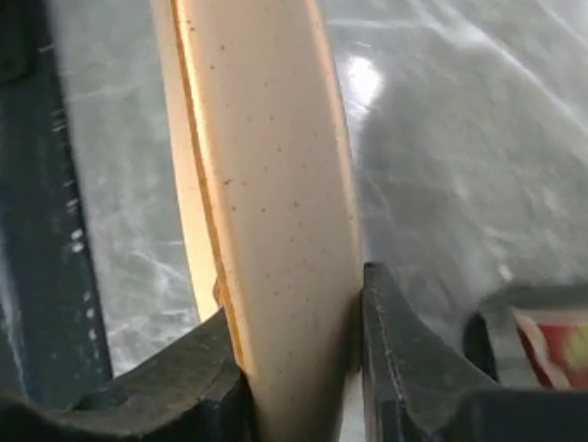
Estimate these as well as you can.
Which is further off, the spot at pixel (69, 197) or the spot at pixel (566, 170)? -> spot at pixel (69, 197)
Which is further off, the spot at pixel (140, 339) or the spot at pixel (383, 353)? -> spot at pixel (140, 339)
how far away is the spot at pixel (531, 11) from the camera in this shot
Give it in inches. Roughly is fine. -> 13
What's the 3D distance the spot at pixel (566, 49) to the spot at pixel (140, 339), in inches? Roughly is fine. -> 12
how far the spot at pixel (69, 197) from the spot at pixel (531, 11)
Give it in inches. Roughly is fine. -> 12
Give the depth of the spot at pixel (483, 133) relative to the camera. Give it in inches. Roughly is fine. -> 13
